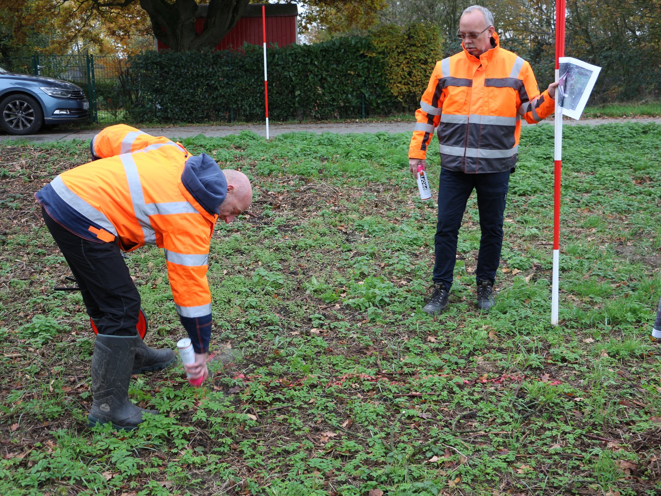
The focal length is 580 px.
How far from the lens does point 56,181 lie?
2.99 m

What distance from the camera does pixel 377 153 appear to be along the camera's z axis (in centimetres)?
914

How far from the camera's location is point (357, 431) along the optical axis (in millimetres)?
3417

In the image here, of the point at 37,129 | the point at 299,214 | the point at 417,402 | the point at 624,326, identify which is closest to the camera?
the point at 417,402

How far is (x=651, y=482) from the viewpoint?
2.91 metres

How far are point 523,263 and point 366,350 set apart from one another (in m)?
2.31

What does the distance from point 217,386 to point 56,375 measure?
1.09 m

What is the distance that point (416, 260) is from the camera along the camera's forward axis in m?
5.99

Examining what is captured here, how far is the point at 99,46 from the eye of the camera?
2177 centimetres

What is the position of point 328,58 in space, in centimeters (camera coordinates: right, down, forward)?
(-5, -482, 1483)

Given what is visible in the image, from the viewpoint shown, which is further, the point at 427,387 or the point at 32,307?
the point at 32,307

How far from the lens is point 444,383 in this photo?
3813mm

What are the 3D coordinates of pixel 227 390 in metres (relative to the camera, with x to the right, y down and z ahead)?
(-0.67, 0.94, 3.82)

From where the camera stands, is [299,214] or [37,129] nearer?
[299,214]

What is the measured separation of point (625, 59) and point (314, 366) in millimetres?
17261

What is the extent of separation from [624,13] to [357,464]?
18211 millimetres

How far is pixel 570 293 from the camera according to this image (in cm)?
524

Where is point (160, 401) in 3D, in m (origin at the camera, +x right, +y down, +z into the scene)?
(-1.03, 0.93, 3.53)

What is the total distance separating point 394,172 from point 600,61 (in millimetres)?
12840

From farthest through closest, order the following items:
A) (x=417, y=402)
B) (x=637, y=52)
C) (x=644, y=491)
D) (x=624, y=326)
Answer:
(x=637, y=52) > (x=624, y=326) > (x=417, y=402) > (x=644, y=491)

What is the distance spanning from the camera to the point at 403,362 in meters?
4.10

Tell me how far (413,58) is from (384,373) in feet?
42.2
